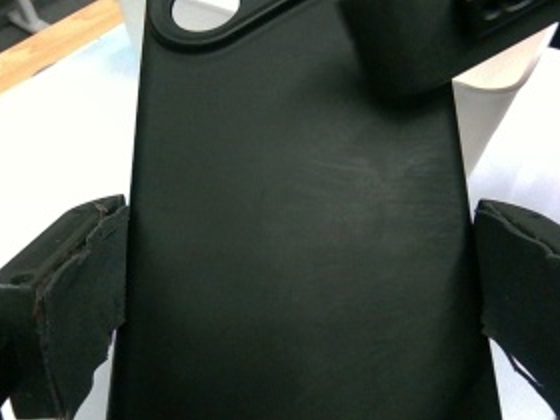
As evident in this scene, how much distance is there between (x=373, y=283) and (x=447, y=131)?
36 mm

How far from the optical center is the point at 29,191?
0.286m

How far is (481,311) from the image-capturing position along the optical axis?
0.086m

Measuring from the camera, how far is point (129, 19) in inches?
11.98

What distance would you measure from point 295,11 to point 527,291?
0.075 m

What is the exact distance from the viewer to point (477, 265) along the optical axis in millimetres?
86

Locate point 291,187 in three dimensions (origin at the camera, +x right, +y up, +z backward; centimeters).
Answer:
(0.2, 0.5, -8.7)

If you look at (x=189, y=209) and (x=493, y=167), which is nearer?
(x=189, y=209)

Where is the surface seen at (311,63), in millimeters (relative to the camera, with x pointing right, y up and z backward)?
(7, 32, -96)

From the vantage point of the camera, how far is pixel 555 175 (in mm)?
297

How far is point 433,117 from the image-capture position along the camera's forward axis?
0.093 metres

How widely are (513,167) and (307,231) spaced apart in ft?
0.874

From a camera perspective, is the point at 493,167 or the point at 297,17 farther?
the point at 493,167

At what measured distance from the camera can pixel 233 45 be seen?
0.320ft

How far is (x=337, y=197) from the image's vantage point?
0.087 meters

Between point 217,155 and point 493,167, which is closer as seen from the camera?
point 217,155

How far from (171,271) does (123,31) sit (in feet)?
1.314
